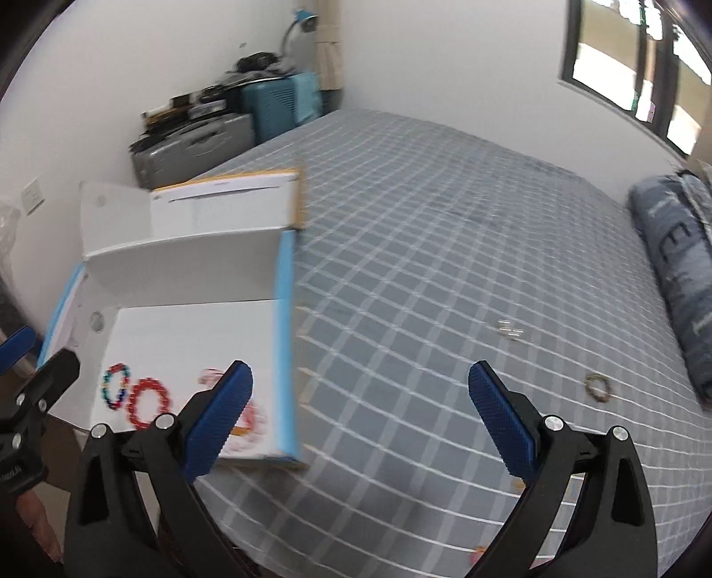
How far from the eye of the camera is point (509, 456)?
2.70 inches

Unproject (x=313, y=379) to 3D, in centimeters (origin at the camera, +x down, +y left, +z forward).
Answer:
(10.3, 5.6, 29.9)

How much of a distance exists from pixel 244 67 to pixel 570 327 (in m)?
1.35

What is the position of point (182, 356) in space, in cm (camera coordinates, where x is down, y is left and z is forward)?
(8.7, 23.5, 29.3)

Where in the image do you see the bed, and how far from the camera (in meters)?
(445, 231), 0.543 meters

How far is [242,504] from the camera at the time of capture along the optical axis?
19.1 centimetres

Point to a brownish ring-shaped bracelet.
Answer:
(599, 386)

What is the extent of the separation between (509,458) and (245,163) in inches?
35.92

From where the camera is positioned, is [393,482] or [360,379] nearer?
[393,482]

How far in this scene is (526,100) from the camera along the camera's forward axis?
2.438ft

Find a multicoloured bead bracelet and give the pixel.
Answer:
(116, 386)

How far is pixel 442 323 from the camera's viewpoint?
0.37 meters

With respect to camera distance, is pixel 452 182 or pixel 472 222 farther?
pixel 452 182

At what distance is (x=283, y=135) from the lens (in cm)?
89.8

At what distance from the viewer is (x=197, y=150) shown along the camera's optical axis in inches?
27.37

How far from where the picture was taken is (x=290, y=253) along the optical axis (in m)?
0.26

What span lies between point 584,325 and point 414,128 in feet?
3.10

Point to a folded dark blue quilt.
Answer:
(681, 276)

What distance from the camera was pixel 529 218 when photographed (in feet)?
2.08

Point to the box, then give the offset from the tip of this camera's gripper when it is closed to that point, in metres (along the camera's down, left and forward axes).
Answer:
(187, 249), offset (-0.085, 0.213, 0.150)

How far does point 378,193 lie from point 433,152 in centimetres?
38.3

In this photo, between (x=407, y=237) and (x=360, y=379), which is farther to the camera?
(x=407, y=237)
